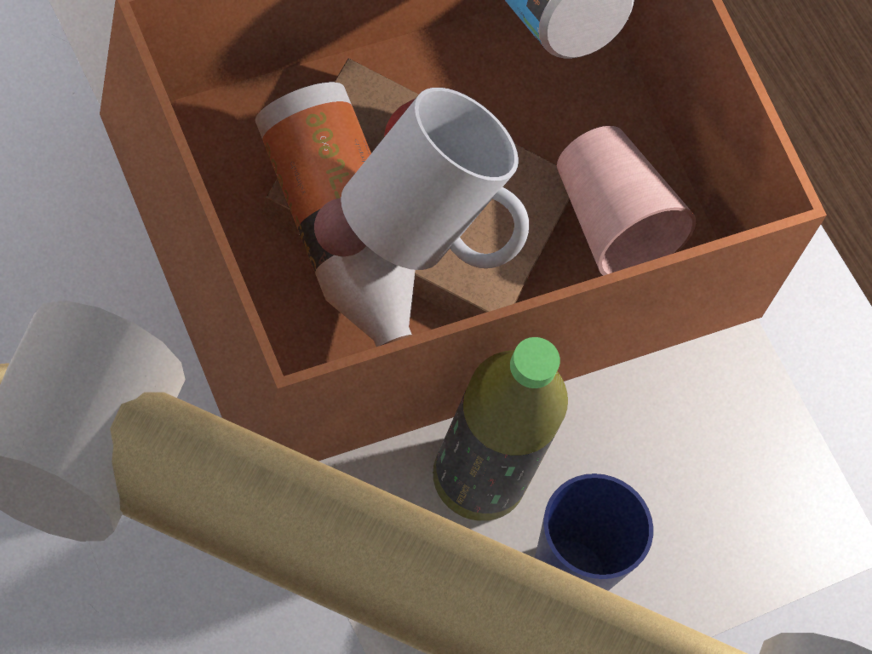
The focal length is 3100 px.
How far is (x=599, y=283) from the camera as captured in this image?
80.44 inches

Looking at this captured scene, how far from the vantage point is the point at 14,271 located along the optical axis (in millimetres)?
2164

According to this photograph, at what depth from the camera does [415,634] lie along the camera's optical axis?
1.62 meters

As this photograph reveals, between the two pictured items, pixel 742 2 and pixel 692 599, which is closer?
pixel 692 599

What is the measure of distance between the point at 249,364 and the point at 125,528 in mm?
161

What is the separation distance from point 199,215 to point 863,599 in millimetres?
542

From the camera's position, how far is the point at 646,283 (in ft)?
6.80

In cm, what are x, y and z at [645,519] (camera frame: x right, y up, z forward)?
(13.9, -12.8, 206.4)

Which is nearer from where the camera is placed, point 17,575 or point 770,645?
point 770,645

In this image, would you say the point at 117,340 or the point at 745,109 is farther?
the point at 745,109

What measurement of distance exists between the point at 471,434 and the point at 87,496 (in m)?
0.46

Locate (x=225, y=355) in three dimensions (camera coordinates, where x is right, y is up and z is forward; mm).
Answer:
(-142, -19, 2082)

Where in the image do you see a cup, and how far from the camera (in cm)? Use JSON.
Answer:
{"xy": [595, 530], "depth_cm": 212.4}

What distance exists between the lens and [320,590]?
64.31 inches

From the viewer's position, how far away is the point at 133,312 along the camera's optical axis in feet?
7.11

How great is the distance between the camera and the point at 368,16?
2.24 m

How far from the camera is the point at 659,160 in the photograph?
228.1cm

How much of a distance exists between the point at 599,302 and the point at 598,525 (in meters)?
0.16
